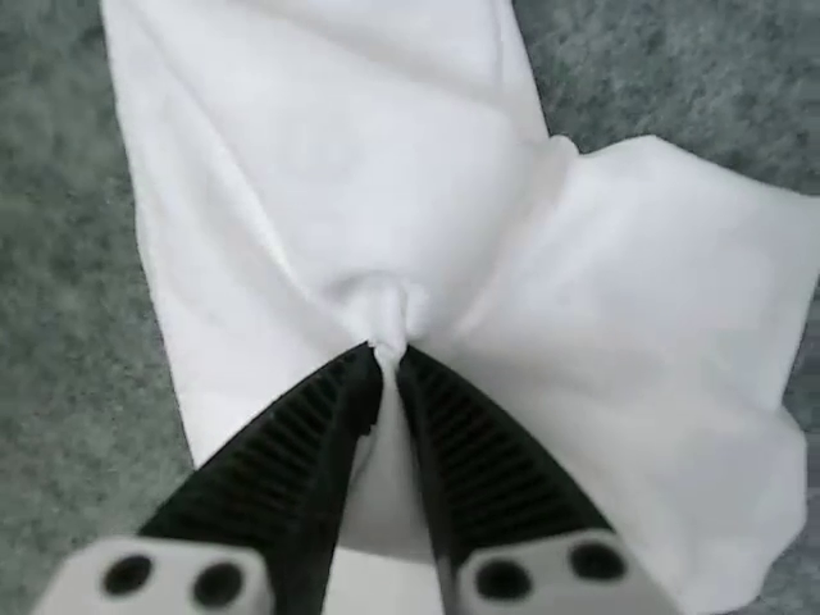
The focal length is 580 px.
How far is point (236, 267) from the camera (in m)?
0.137
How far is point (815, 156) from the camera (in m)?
0.130
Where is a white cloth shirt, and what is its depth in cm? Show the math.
Position in the image: (322, 168)
Opposite edges: (156, 307), (806, 307)
Apparent size = 806 − 156 = 650 px
Actual size ≈ 15.6 cm
Distance = focal length × actual size ÷ apparent size = 580 × 15.6 ÷ 650 = 13.9 cm
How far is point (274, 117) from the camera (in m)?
0.123
